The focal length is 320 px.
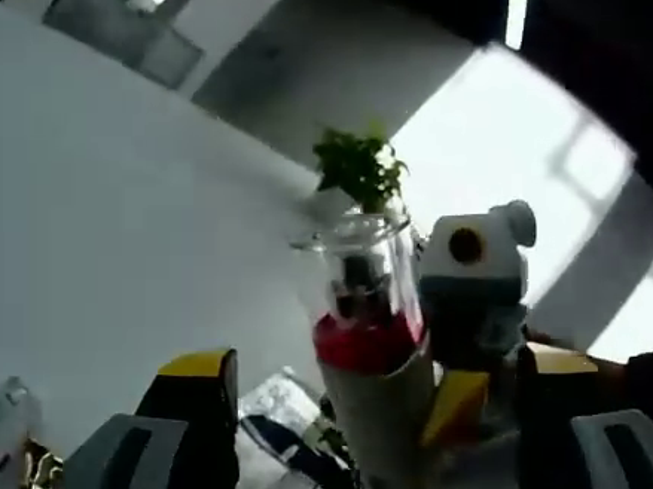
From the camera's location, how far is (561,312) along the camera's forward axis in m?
1.868

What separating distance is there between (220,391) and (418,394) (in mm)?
72

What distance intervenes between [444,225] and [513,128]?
2.450 m

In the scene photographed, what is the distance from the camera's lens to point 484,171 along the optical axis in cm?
213.2

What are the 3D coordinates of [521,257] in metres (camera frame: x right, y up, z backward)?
(0.126, -0.011, -0.178)

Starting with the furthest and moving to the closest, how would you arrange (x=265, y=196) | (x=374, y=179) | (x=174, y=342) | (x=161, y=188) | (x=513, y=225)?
(x=374, y=179) → (x=265, y=196) → (x=161, y=188) → (x=174, y=342) → (x=513, y=225)

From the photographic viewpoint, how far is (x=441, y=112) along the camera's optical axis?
7.348 ft

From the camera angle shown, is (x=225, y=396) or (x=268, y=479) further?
(x=268, y=479)

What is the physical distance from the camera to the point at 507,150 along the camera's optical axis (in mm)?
2057

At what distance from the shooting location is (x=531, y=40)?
1896mm

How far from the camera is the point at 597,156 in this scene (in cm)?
175.7

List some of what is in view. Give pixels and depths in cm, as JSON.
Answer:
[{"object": "potted plant", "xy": [359, 164], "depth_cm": 98.3}]

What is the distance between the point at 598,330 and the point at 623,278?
47.0cm

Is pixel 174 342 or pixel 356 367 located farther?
pixel 174 342

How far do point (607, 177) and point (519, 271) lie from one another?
2651mm

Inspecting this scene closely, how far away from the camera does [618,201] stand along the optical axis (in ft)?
5.525

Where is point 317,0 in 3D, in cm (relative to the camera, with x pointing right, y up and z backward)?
(-18.3, 252.3, -258.0)

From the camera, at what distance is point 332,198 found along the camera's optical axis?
3.319 ft
